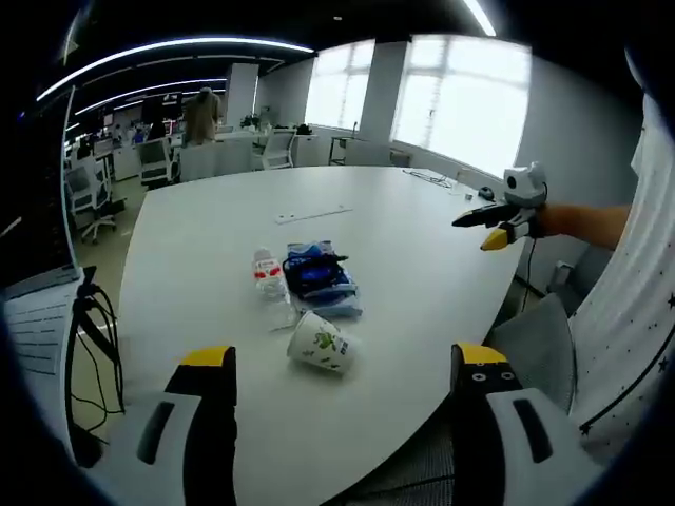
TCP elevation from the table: 187 mm
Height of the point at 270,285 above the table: 49 mm
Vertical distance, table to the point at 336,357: 46 mm
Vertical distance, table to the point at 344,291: 21 mm
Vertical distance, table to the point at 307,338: 58 mm
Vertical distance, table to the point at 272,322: 0 mm
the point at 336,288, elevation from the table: 32 mm
